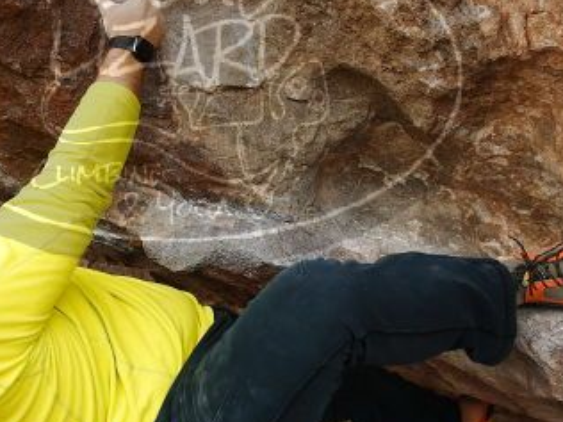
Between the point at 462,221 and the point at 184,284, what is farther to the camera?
the point at 184,284

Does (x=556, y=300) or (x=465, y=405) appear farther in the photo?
(x=465, y=405)

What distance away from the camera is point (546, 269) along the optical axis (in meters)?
1.95

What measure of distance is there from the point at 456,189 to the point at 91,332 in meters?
0.86

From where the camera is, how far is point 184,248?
92.9 inches

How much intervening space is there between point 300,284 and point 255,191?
0.56 meters

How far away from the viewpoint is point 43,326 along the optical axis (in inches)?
69.4

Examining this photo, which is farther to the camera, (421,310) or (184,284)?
(184,284)

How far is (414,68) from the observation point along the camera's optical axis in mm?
1920

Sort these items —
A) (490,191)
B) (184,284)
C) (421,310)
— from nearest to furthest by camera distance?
1. (421,310)
2. (490,191)
3. (184,284)

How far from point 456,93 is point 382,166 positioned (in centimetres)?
31

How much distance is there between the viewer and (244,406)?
5.56ft

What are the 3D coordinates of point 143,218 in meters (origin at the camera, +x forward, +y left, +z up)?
(2.39, 0.36, -0.02)

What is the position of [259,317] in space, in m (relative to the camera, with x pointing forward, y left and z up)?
(1.72, 0.04, -0.20)

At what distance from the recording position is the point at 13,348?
1.70 metres

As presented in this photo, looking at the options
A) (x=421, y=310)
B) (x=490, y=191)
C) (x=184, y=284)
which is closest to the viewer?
(x=421, y=310)

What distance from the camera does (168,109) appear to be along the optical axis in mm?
2166

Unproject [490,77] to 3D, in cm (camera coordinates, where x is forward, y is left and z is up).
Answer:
(188, -40, 26)

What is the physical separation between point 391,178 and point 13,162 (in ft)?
3.48

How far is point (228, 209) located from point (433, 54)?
26.2 inches

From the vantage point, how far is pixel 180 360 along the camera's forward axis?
1.97 metres

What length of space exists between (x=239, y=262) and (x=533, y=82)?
83 cm

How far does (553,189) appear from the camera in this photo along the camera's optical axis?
197cm
